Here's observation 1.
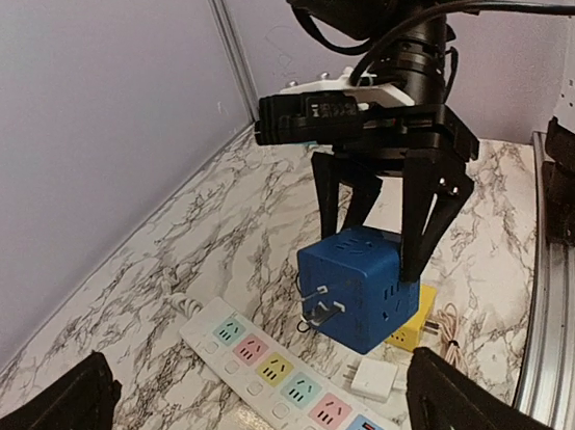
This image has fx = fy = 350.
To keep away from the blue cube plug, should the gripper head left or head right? Left
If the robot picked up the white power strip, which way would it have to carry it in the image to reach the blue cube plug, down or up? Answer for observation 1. Up
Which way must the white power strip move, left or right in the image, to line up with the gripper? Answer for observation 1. Left
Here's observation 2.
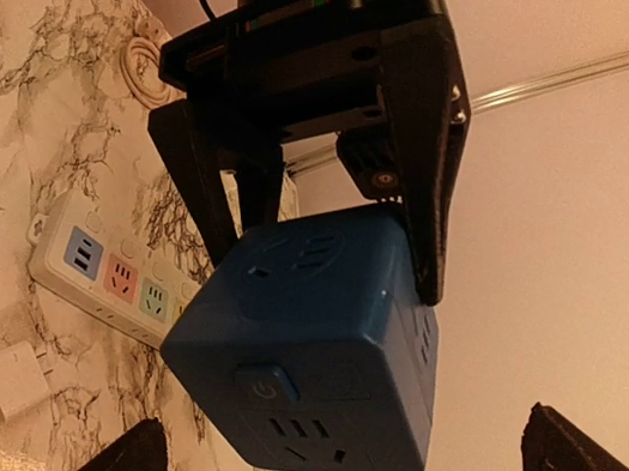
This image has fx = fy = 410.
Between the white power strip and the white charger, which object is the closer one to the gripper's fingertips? The white charger
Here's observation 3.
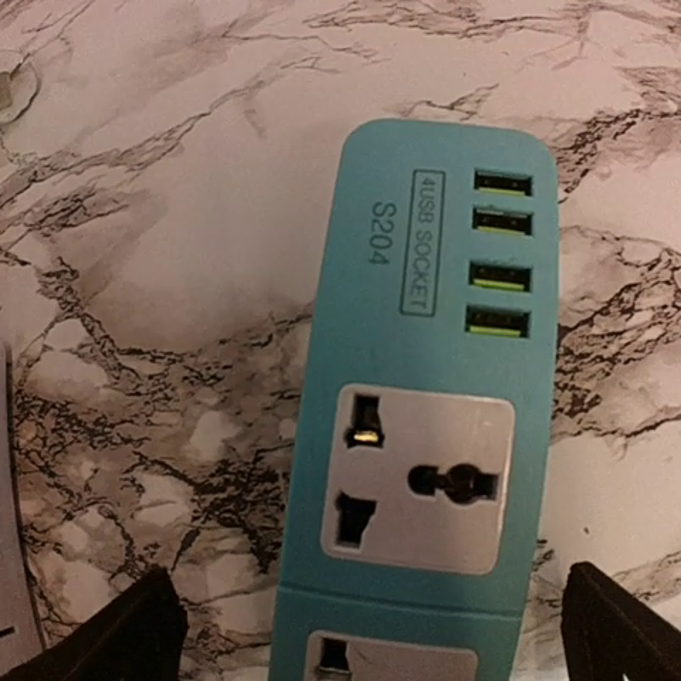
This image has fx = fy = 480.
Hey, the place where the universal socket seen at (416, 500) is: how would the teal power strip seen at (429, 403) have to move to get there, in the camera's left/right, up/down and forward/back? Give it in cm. 0.2 centimetres to the left, 1.8 centimetres down and 0.3 centimetres back
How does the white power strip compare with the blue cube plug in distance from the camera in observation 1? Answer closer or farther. Farther
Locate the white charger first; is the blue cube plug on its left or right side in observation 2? Right
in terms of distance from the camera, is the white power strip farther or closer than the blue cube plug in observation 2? Farther
